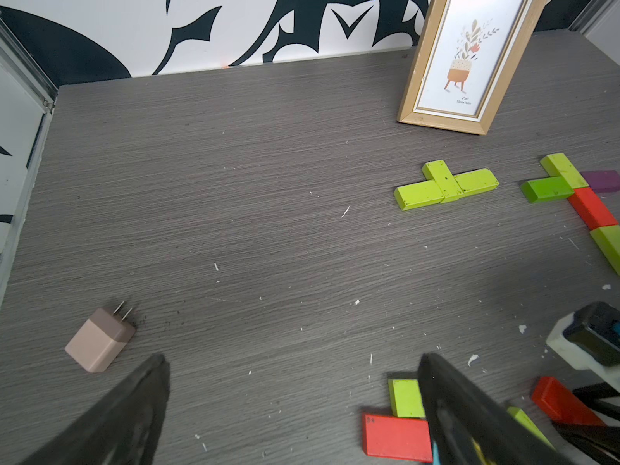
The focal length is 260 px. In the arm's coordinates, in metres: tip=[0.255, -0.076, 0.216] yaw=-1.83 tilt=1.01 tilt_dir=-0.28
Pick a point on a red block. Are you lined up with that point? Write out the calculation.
Red block: at (555, 399)
Where the gripper would land if lowered vertically: (285, 382)
Offset right in the image ~ 0.262 m
Offset up in the image ~ -0.016 m
Image right, in the arm's axes = (cos(yaw), sin(yaw)) = (cos(-1.83), sin(-1.83)) = (-0.256, -0.967)
Image up, in the arm's axes = (-sin(yaw), cos(yaw)) = (0.967, -0.256)
Move = offset right * image right + offset up * image up = 0.262 * (-0.256, -0.967) + (-0.016) * (0.967, -0.256) = (-0.083, -0.249) m
New position = tip + move = (0.255, -0.076) + (-0.083, -0.249) = (0.172, -0.325) m
Distance to move = sqrt((-0.083)**2 + (-0.249)**2) = 0.262 m
Lined up (within 0.02 m)? 0.262 >= 0.02, so no
